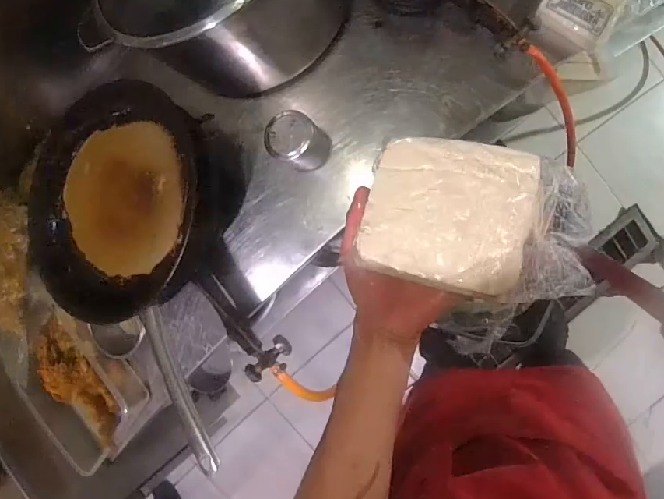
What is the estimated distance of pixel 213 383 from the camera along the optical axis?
115.5cm

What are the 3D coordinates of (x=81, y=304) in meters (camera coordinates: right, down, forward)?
(-0.402, 0.066, 0.680)

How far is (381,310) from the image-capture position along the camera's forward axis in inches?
16.00

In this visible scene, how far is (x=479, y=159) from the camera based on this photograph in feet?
1.164

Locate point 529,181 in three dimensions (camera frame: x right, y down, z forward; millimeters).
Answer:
(145, -54, 338)

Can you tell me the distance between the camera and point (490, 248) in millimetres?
343

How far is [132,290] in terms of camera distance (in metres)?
0.654

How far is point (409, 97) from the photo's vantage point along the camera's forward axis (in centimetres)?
70.6

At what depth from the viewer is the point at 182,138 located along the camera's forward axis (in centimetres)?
61.6

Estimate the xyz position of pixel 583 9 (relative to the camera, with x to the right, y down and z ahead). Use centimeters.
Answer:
(35.3, -39.3, 60.7)

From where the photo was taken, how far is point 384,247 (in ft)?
1.229

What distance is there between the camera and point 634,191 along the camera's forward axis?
1.213m
